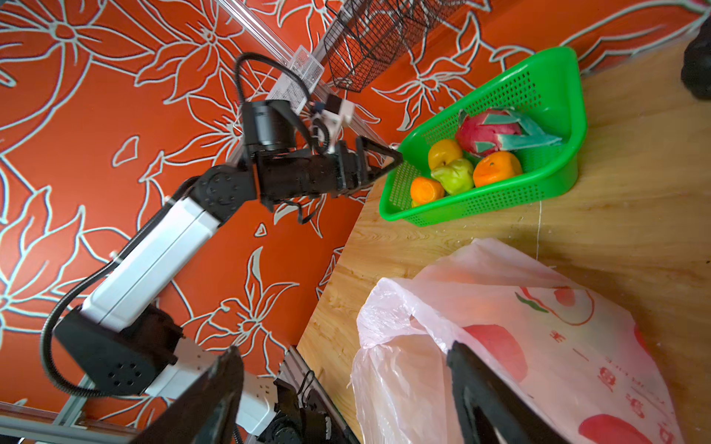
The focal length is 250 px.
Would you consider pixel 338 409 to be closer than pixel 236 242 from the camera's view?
Yes

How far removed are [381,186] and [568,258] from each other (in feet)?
1.880

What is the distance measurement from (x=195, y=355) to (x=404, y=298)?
0.343m

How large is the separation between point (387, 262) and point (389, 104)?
470 mm

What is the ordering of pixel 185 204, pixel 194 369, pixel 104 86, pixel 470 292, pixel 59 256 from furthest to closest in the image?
pixel 104 86, pixel 59 256, pixel 194 369, pixel 185 204, pixel 470 292

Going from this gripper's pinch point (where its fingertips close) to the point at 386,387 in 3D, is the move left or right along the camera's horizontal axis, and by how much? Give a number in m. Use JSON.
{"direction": "right", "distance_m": 0.050}

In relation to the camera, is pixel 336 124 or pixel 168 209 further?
pixel 336 124

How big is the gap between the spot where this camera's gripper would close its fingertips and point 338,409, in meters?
0.524

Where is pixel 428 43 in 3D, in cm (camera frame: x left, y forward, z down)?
(-18.9, 57.5, -37.1)

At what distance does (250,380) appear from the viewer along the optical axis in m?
0.432

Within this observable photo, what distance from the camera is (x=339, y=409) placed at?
0.504 meters

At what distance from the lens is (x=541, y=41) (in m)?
0.470

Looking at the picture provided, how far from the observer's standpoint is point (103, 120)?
590mm

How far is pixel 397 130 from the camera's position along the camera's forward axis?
87.0cm

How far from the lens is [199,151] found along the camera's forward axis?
0.685 m

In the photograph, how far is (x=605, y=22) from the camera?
408 mm

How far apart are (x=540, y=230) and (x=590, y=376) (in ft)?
0.770

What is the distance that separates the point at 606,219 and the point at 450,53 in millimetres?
442

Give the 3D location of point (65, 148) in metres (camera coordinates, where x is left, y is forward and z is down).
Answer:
(0.630, 0.557, -0.140)

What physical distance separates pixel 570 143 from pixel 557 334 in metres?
0.223

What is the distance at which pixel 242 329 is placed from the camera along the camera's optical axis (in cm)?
72.2

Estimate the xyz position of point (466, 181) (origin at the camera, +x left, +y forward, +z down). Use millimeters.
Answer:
(-236, 492, -61)

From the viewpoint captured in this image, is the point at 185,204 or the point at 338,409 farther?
the point at 338,409

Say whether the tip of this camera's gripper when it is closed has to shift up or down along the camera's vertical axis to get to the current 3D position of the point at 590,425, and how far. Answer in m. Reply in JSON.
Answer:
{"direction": "down", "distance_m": 0.083}

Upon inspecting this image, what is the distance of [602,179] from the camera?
34.9 centimetres

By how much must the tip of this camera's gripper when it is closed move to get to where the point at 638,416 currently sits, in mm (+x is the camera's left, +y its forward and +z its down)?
(-209, 83, 84)

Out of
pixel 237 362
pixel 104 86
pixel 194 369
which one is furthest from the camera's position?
pixel 104 86
